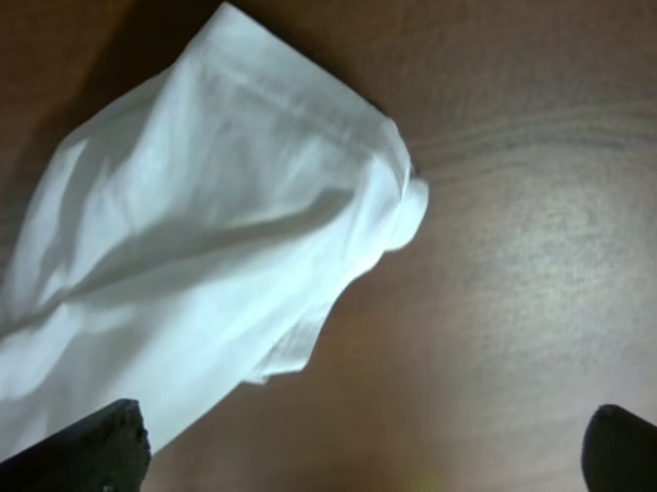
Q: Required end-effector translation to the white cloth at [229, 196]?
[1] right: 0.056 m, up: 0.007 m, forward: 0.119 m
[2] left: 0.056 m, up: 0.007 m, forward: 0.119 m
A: [2] left: 0.056 m, up: 0.007 m, forward: 0.119 m
